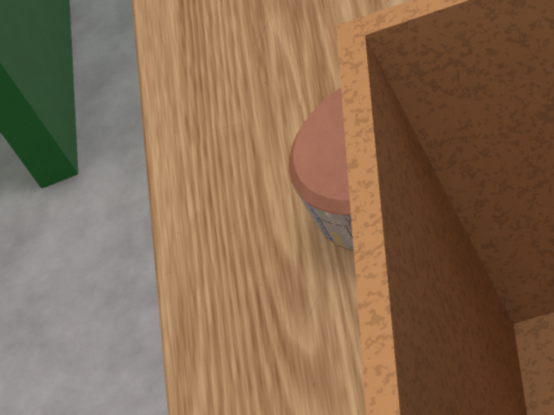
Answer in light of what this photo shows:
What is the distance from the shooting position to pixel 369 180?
0.63 m

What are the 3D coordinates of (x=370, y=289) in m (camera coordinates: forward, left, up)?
(0.595, -0.029, -0.025)

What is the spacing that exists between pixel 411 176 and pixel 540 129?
0.06 metres

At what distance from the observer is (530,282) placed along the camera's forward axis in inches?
30.26

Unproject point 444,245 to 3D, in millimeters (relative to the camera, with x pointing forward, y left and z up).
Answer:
(697, -60, -14)

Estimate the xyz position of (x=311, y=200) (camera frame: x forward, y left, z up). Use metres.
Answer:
(0.838, -0.015, 0.003)

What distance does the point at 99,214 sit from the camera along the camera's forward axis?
7.430 ft

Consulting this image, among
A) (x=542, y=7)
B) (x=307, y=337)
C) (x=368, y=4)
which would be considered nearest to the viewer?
(x=542, y=7)

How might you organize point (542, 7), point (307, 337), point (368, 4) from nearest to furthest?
1. point (542, 7)
2. point (307, 337)
3. point (368, 4)

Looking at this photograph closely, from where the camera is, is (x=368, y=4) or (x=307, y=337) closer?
(x=307, y=337)

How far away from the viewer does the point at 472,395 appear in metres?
0.66

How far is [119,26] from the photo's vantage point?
8.181ft

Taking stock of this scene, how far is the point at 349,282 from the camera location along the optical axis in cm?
84.2

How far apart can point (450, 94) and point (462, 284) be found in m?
0.07

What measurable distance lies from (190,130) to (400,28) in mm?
292

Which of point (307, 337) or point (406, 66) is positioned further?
point (307, 337)

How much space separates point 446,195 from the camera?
73.0cm

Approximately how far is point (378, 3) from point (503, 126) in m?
0.26

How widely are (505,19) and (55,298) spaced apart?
157.0cm

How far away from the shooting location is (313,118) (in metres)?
0.87

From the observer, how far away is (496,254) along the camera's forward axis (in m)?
0.76

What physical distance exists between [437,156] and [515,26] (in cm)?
6.6

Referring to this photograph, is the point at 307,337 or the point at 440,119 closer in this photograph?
the point at 440,119
